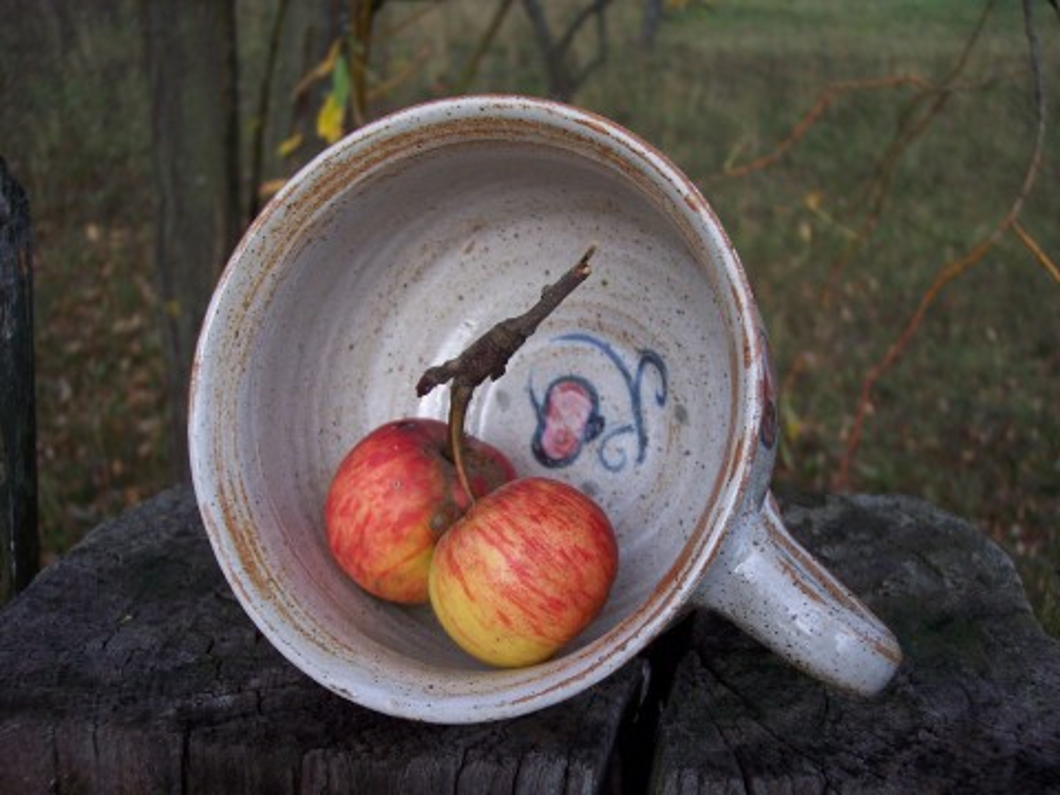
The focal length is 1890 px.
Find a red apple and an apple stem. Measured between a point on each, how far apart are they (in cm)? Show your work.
Red apple: pixel (524, 570), depth ~ 30.1 cm
Apple stem: pixel (493, 358), depth ~ 31.6 cm
Offset in the image plane ~ 3.4 cm
Depth offset = 31.6 - 30.1 = 1.5 cm
Total distance = sqrt(offset in the image plane**2 + depth offset**2) = sqrt(3.4**2 + 1.5**2) = 3.7 cm
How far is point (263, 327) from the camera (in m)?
0.34
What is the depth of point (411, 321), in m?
0.38
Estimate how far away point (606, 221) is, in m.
0.36
